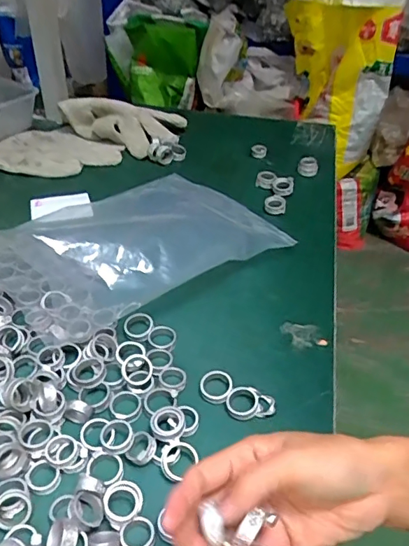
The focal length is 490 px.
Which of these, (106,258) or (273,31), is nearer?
(106,258)

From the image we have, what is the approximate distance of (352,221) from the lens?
1.786m

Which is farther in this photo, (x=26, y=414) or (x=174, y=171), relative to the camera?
(x=174, y=171)

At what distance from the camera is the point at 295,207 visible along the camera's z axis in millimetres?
649

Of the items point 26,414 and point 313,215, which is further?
point 313,215

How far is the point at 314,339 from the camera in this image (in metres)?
0.478

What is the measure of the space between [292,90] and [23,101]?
1249mm

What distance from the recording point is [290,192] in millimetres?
660

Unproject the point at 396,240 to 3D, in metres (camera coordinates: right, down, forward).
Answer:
(0.712, -0.119, 1.833)

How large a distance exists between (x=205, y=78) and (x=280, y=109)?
28.2 cm

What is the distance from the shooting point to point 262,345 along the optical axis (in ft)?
1.554

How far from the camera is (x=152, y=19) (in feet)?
6.027

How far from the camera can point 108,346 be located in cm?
45.5

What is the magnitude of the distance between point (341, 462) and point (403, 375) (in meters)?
1.234

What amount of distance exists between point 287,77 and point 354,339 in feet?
3.176

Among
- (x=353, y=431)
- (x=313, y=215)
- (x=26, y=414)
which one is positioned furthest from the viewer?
(x=353, y=431)

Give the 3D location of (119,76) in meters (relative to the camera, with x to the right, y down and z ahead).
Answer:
(-0.318, -0.735, 1.881)

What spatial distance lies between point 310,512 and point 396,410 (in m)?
1.171

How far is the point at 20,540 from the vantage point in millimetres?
327

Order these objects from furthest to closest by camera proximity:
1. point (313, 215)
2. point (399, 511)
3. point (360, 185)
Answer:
point (360, 185), point (313, 215), point (399, 511)

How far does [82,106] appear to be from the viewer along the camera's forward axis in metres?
0.752

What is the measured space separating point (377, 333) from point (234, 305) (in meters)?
1.108

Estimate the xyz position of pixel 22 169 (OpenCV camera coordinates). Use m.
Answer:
(-0.254, -0.143, 0.691)
